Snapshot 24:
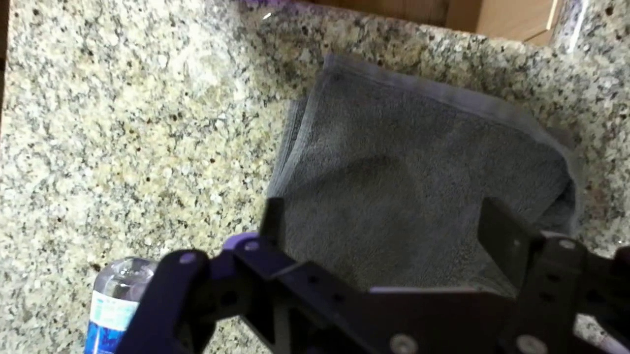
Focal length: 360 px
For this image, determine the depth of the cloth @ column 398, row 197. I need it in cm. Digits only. 35.0
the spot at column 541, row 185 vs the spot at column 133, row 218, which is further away spot at column 133, row 218
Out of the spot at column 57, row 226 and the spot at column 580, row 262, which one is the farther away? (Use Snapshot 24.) spot at column 57, row 226
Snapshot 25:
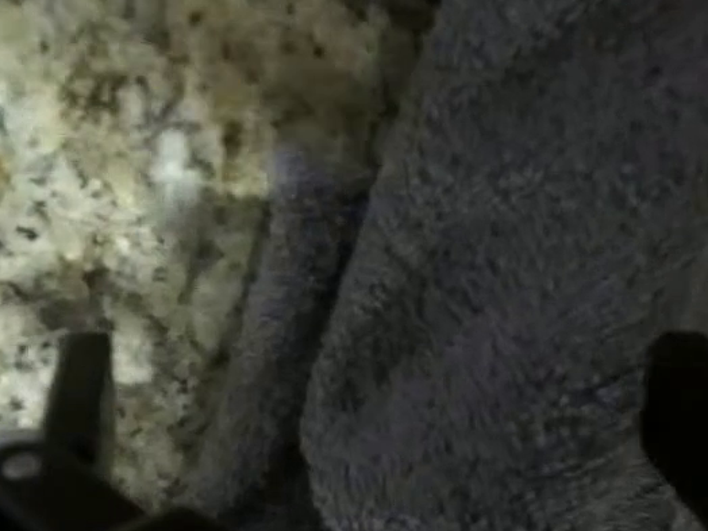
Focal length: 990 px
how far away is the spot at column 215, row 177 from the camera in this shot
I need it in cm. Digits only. 21.1
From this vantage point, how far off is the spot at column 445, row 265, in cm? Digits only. 18.7
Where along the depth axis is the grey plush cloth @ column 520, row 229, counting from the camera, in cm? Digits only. 18.4
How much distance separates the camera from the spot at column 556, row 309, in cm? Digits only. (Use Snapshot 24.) 8.0
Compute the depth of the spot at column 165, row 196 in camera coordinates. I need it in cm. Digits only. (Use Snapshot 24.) 39.2
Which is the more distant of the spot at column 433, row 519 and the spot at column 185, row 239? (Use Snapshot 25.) spot at column 185, row 239
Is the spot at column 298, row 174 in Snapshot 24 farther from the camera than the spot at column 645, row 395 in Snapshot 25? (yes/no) Yes.
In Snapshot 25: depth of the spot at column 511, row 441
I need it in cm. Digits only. 18.2
